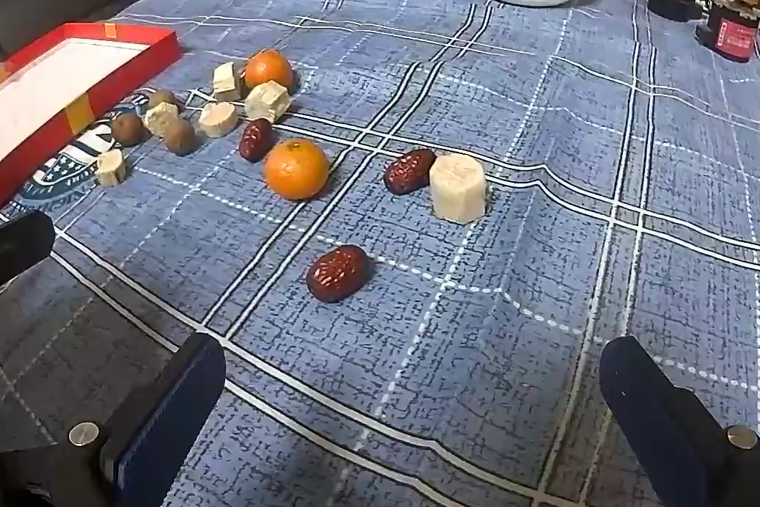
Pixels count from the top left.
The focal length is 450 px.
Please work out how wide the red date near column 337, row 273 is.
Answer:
That'd be about 2.9 centimeters.
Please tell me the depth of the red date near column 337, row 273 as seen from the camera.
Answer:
Depth: 18.2 centimeters.
